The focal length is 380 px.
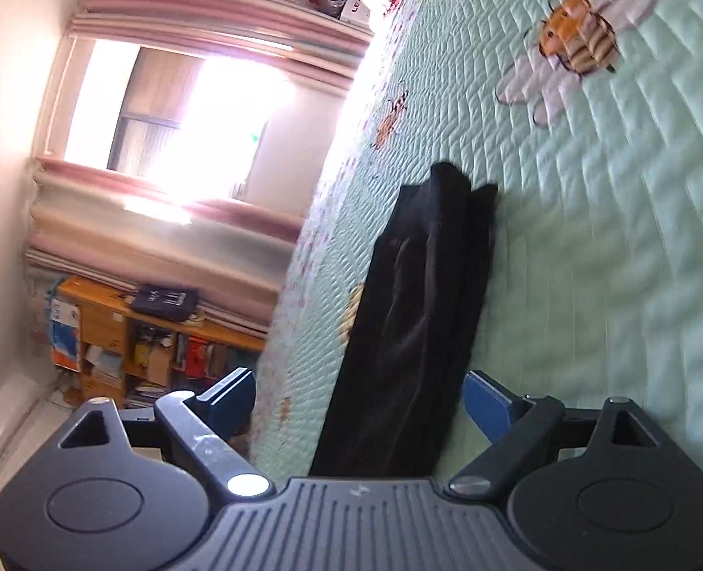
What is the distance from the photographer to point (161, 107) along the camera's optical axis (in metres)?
2.654

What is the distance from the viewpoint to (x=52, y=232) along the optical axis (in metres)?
2.152

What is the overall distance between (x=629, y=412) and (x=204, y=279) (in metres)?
2.502

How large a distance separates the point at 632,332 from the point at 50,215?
305.2 centimetres

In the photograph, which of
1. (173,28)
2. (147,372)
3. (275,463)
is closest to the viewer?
(275,463)

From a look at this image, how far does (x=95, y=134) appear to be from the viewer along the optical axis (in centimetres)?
232.4

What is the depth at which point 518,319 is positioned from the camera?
0.464ft

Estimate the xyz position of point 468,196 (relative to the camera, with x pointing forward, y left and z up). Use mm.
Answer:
(201, -65, 50)

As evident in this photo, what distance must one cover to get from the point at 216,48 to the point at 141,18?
2.014 ft

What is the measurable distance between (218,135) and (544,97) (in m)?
2.505

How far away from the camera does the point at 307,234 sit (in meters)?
1.191

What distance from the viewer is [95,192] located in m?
2.085

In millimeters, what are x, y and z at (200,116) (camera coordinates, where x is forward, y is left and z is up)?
(2699, 1226, 1367)

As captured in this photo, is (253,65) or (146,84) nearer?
(253,65)

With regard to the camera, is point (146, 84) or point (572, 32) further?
point (146, 84)

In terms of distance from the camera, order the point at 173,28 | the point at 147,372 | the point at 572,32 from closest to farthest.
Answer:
1. the point at 572,32
2. the point at 173,28
3. the point at 147,372

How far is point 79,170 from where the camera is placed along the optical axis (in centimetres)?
202.4

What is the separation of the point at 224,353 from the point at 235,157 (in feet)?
4.193

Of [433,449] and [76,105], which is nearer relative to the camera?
[433,449]

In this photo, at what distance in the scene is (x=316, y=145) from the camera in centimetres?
226.8

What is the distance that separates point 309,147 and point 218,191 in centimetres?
66.4

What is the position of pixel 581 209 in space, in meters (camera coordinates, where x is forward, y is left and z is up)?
(0.120, -0.084, 0.028)

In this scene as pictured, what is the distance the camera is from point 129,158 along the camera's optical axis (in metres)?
2.779
